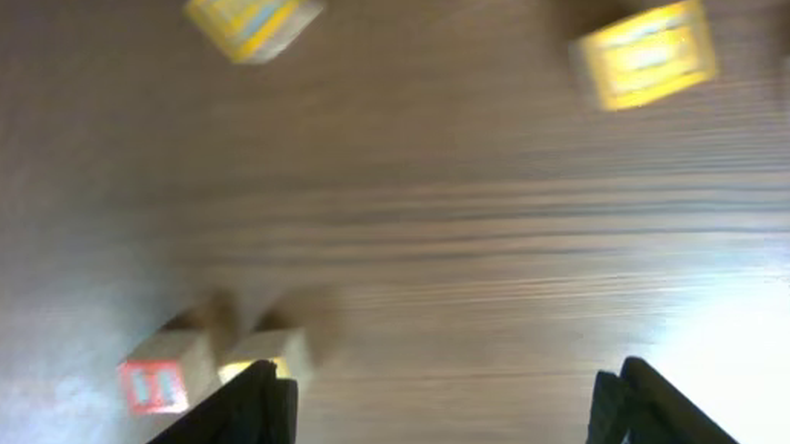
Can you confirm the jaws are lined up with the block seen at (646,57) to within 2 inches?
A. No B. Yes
A.

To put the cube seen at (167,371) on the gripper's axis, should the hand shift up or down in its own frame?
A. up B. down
B.

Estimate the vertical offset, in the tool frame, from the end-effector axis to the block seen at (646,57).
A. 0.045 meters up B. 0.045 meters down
A.

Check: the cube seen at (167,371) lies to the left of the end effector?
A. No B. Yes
B.

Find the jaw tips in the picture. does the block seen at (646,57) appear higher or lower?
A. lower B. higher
B.

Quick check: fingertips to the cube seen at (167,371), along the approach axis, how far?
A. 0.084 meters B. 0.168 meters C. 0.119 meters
C.

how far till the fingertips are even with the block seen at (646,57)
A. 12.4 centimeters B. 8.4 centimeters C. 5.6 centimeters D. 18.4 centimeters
A.

